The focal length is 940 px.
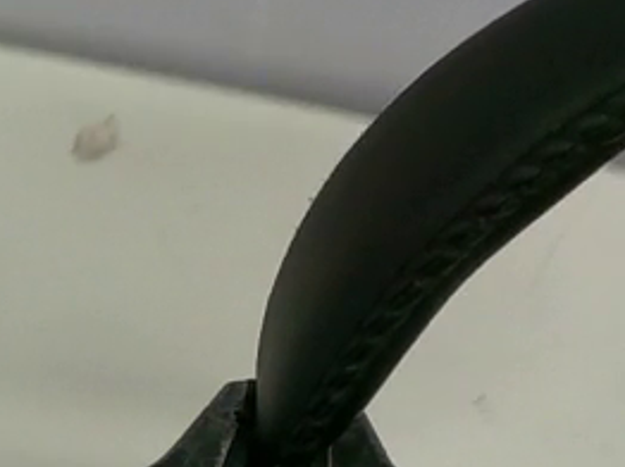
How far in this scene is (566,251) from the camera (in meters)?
0.570

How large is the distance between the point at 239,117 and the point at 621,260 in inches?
9.82

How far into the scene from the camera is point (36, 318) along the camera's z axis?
0.501 meters

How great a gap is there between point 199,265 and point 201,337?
42 millimetres

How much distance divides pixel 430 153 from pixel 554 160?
15mm

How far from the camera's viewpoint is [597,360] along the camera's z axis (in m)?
0.542

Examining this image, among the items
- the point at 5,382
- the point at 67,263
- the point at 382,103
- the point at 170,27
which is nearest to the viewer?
the point at 5,382

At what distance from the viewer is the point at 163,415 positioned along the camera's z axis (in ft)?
1.604

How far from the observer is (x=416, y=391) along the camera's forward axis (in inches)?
20.34

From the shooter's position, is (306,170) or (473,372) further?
(306,170)

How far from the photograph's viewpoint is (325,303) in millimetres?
107

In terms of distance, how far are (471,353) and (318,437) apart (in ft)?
1.430

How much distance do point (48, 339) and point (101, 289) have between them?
39 mm

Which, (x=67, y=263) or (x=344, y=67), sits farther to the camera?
(x=344, y=67)

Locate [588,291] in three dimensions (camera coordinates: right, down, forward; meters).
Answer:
(0.166, 0.036, 0.561)

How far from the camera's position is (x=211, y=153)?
1.836ft

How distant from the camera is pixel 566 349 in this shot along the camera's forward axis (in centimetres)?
54.3

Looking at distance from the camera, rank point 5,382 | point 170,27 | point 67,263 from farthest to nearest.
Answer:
point 170,27, point 67,263, point 5,382

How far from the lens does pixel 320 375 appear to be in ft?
0.342

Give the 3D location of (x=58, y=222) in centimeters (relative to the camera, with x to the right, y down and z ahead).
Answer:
(-14.1, -0.5, 52.5)

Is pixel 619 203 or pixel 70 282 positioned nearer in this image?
pixel 70 282

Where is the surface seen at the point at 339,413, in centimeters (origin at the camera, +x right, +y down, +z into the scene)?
(0.3, 2.1, 10.6)
